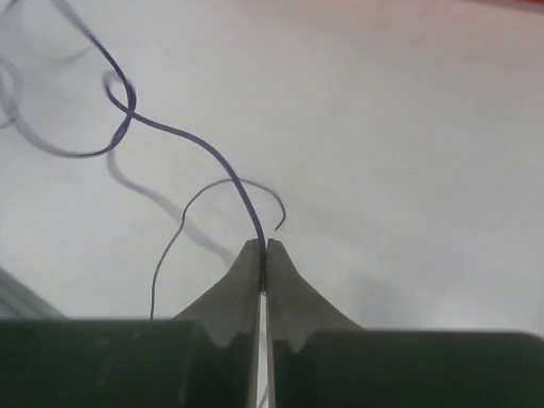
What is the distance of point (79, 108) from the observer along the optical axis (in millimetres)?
455

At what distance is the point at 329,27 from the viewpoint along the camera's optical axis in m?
0.393

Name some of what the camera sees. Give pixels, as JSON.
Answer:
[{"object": "black cable", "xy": [172, 239]}]

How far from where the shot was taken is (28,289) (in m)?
0.422

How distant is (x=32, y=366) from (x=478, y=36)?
15.97 inches

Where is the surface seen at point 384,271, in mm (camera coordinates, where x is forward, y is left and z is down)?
(334, -90, 54)

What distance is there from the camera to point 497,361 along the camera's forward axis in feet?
0.102

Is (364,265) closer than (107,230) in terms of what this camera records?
Yes

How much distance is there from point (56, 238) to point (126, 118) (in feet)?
0.479

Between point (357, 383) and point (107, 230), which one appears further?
point (107, 230)

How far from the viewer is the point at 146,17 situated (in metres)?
0.456

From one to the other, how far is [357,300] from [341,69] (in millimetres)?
205

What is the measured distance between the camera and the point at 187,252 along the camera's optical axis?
384 millimetres

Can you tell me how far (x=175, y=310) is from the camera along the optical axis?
375 millimetres

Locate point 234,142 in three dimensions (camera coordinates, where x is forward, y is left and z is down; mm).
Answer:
(394, 36, -59)

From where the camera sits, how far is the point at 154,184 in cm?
40.8

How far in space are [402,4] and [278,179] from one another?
0.195 metres

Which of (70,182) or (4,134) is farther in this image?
(4,134)
